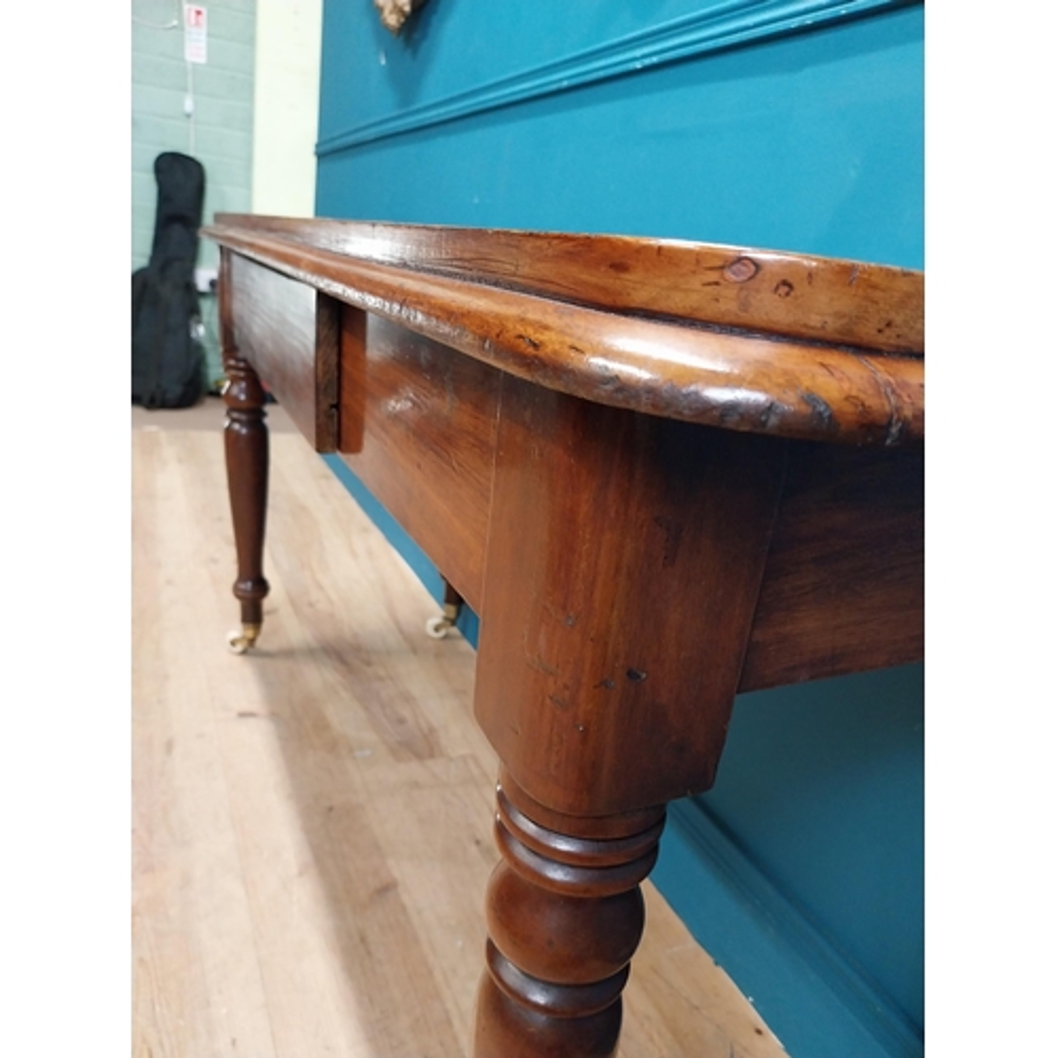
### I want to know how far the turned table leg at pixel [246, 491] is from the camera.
8.3 ft

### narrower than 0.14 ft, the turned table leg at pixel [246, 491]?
nope

